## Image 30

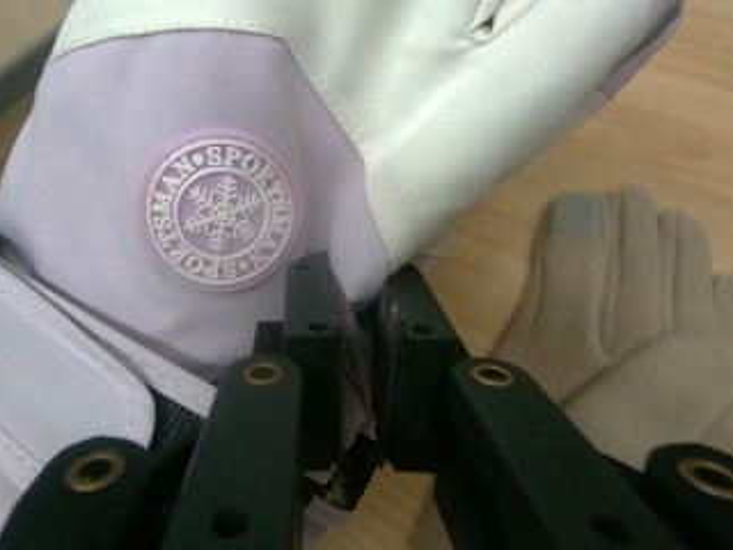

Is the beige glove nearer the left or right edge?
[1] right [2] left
1
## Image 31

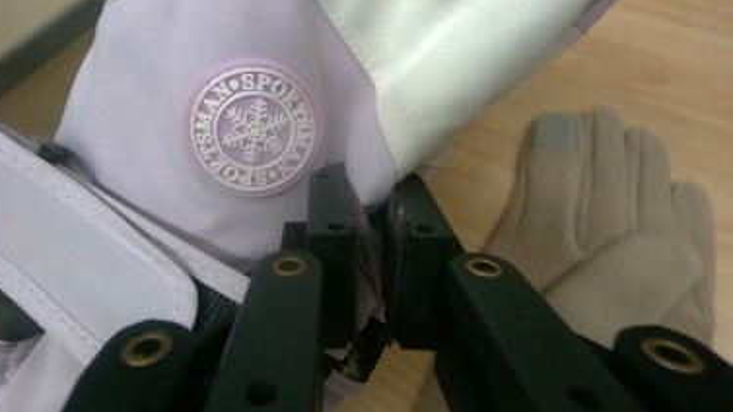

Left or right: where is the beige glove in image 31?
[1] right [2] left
1
